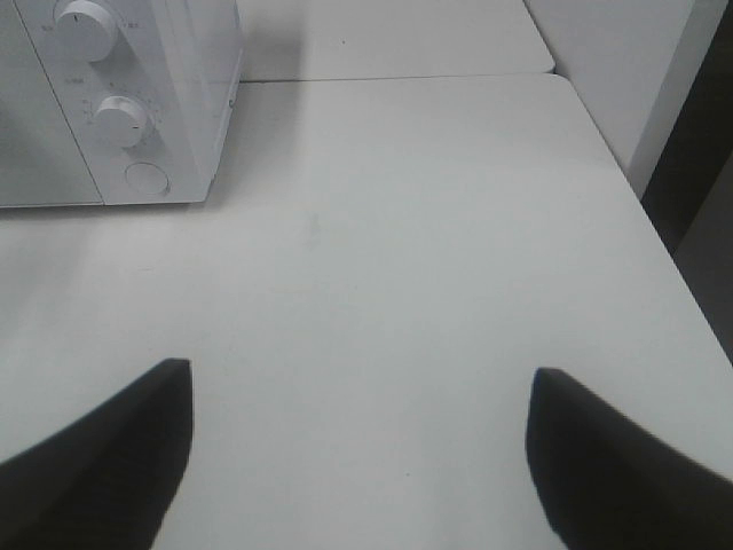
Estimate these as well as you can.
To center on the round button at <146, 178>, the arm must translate left.
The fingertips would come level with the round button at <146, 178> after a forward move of 39.3 cm.
